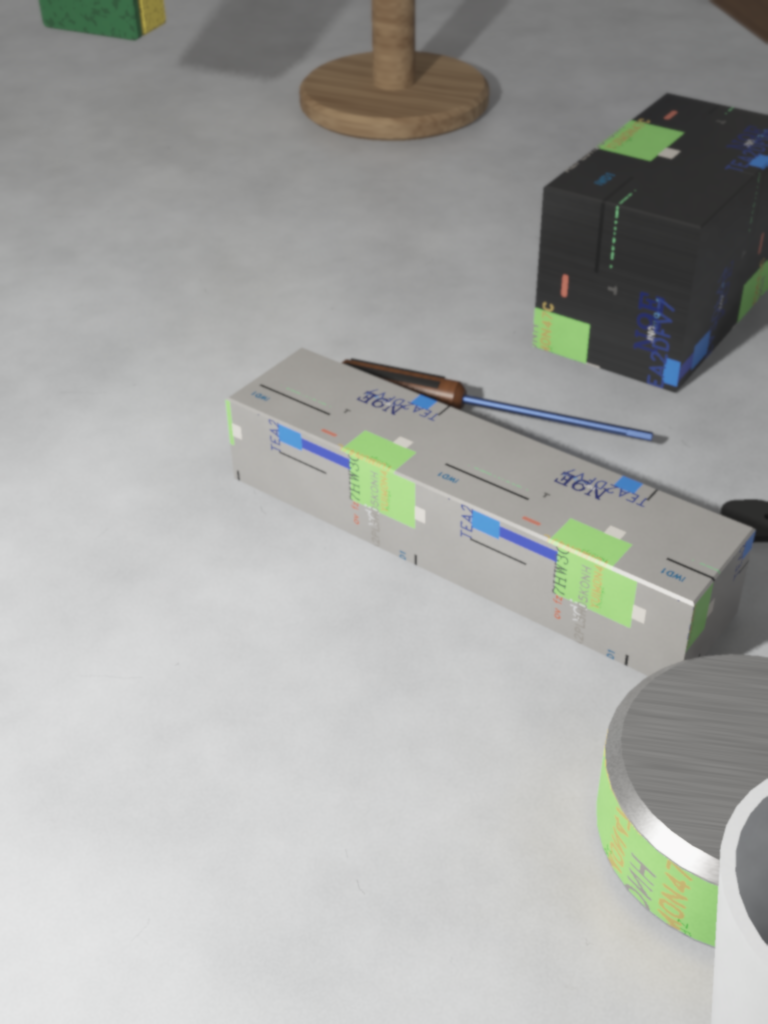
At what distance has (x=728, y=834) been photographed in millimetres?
268

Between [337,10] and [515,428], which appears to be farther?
[337,10]

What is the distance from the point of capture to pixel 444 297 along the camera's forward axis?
614 millimetres

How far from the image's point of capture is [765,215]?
1.862ft

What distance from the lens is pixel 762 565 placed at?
0.463m

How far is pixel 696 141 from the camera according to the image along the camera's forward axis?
1.841 feet

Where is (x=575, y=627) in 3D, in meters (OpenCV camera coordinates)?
(0.064, 0.039, 0.430)

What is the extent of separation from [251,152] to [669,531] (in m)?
0.427

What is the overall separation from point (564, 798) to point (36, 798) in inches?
6.22

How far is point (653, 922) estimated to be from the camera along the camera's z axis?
351 millimetres

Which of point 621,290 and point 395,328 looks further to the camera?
point 395,328

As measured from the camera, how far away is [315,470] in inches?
18.56

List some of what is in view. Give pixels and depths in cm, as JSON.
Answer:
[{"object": "box", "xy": [656, 242], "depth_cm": 51.4}]

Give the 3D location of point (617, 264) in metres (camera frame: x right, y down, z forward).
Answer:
(0.096, -0.102, 0.529)

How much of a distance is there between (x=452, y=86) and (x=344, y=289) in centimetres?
23.0

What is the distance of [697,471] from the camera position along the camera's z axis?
0.506 meters

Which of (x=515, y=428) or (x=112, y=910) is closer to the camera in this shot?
(x=112, y=910)

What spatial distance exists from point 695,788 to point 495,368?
0.264m
